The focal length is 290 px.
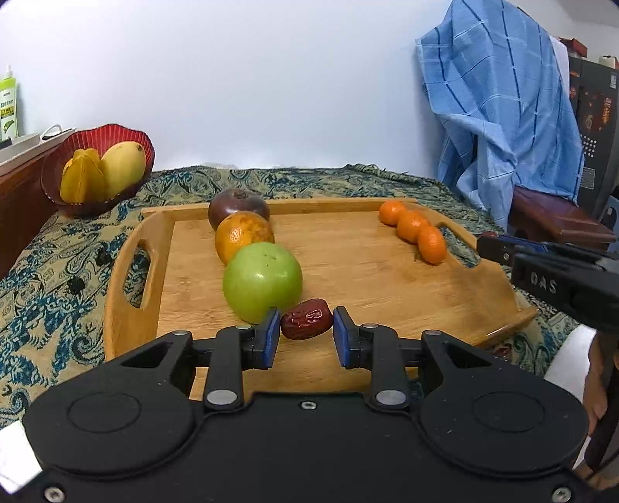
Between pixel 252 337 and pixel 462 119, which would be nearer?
pixel 252 337

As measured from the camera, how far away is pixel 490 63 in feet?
1.698

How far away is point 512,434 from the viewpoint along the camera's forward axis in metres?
0.038

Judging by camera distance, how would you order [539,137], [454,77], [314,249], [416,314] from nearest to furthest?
[416,314] → [314,249] → [454,77] → [539,137]

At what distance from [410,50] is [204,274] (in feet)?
2.453

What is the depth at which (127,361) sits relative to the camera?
0.071m

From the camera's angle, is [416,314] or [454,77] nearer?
[416,314]

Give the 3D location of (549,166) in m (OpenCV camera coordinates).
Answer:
(0.898, -0.289, 0.767)

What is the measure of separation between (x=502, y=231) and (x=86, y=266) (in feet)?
2.095

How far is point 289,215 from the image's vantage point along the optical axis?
365 mm

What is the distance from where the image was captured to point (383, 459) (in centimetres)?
4.2

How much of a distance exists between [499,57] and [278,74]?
2.072 feet

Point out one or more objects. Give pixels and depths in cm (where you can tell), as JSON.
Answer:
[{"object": "wooden tray", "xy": [131, 309], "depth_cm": 18.0}, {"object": "green apple", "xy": [262, 281], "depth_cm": 18.8}, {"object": "dark purple fruit", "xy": [238, 207]}, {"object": "red date", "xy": [307, 320], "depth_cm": 14.8}]

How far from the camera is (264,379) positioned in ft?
0.568

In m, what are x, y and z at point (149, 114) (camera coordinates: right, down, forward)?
(-0.367, -0.298, 0.544)

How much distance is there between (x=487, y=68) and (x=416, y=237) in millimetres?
590

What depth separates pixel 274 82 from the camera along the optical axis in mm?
589

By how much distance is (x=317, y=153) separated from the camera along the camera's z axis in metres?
0.707
